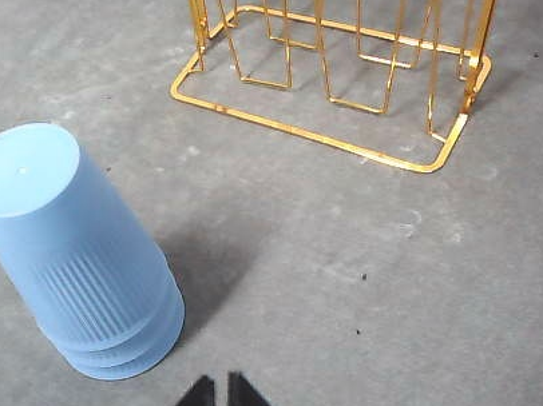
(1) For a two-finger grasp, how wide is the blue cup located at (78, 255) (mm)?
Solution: 69 millimeters.
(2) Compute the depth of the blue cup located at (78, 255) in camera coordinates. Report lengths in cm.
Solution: 28.3 centimeters.
